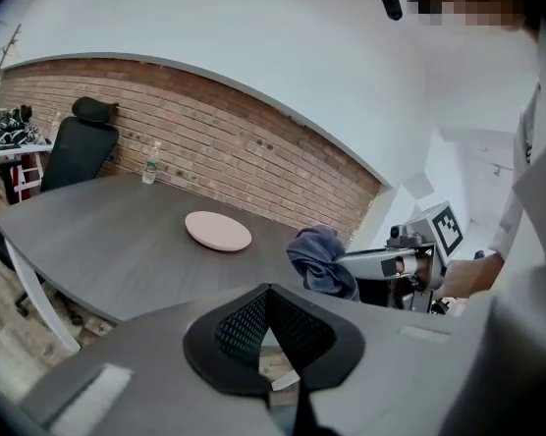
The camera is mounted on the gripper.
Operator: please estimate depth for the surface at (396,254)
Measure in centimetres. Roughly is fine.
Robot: 14 cm
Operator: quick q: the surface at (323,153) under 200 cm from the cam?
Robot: yes
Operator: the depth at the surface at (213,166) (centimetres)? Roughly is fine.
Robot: 83 cm
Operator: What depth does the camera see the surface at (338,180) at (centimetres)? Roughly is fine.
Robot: 109 cm
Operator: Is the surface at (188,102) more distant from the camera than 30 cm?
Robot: yes
